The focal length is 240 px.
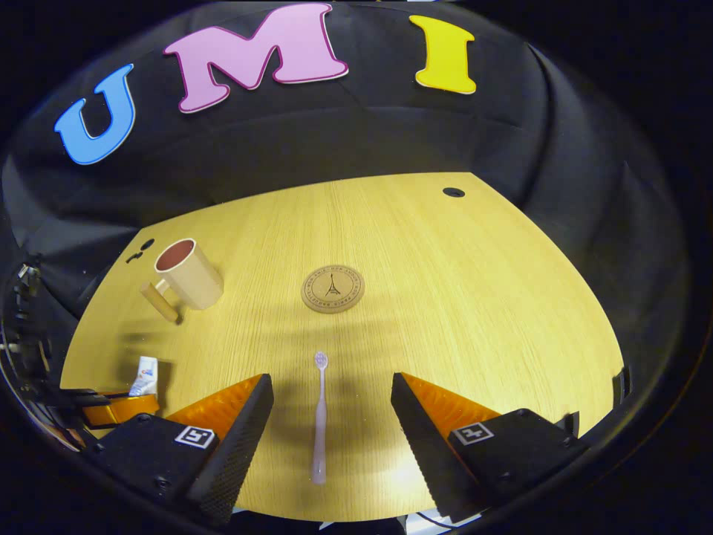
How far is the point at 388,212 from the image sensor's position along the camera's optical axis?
0.47 meters

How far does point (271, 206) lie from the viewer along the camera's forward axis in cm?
54.0

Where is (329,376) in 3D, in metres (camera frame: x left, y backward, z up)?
(0.026, -0.235, -0.135)

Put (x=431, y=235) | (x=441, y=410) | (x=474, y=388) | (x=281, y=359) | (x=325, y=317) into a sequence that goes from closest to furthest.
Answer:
1. (x=441, y=410)
2. (x=474, y=388)
3. (x=281, y=359)
4. (x=325, y=317)
5. (x=431, y=235)

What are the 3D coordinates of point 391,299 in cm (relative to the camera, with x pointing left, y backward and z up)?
(-4.7, -31.2, -4.7)

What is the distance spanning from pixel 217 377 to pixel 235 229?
36.8cm

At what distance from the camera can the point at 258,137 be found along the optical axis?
42.5 centimetres

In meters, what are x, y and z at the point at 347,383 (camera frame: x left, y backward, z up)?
(0.006, -0.229, -0.140)

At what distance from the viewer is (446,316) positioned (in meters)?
0.28

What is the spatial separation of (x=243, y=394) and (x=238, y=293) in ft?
0.85

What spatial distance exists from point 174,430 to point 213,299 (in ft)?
1.00

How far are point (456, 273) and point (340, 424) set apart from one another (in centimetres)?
27.5

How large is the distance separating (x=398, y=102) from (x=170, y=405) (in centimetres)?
74.7

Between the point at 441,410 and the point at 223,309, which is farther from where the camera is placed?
the point at 223,309

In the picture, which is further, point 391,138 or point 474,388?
point 391,138

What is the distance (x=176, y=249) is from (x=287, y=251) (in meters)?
0.19

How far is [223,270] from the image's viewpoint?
37.8cm

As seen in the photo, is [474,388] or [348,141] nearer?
[474,388]

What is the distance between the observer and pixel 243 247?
42.5cm

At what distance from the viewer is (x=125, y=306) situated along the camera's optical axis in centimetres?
31.1

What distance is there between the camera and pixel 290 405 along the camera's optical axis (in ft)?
0.69

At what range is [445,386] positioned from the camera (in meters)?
0.22

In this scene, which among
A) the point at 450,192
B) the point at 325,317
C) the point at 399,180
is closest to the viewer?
the point at 325,317
